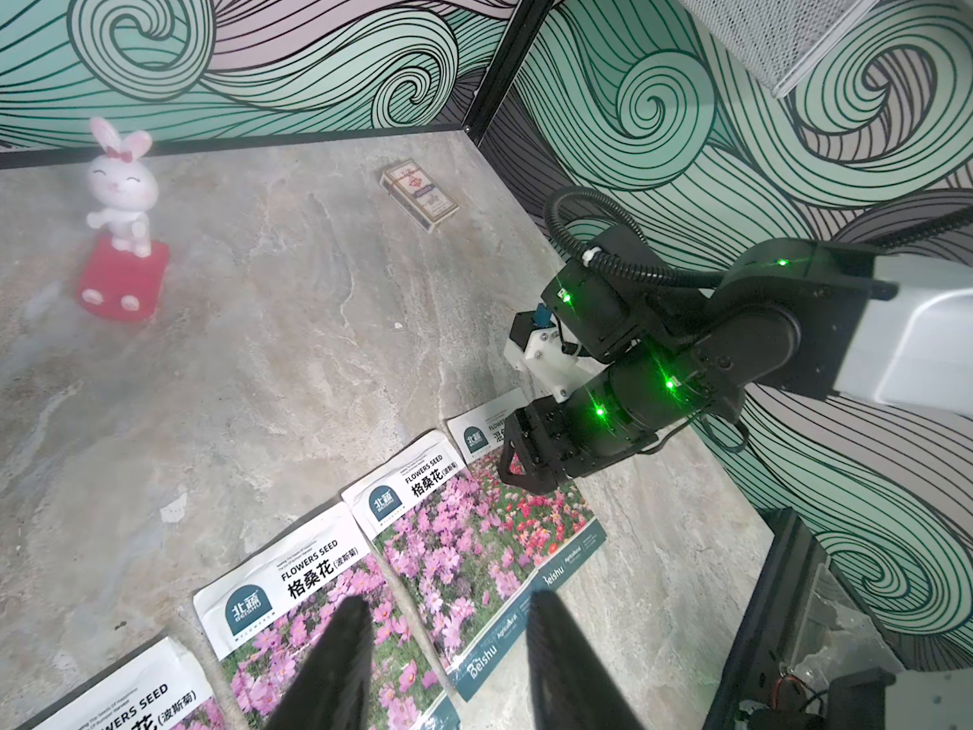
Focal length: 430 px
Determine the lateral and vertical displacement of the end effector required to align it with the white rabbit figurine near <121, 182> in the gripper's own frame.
231 mm left and 57 mm up
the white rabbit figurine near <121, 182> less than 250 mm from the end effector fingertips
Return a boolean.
False
